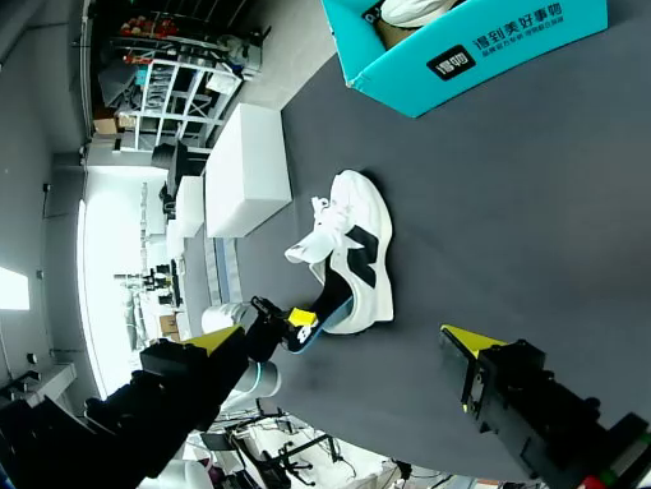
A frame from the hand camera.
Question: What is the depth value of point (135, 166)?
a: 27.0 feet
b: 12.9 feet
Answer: b

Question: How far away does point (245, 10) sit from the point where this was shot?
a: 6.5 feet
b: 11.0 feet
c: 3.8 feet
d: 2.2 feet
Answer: b

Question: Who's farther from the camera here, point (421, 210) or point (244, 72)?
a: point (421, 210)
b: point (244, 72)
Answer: b

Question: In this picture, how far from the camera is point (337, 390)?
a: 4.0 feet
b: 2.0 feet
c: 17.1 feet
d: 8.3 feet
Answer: b

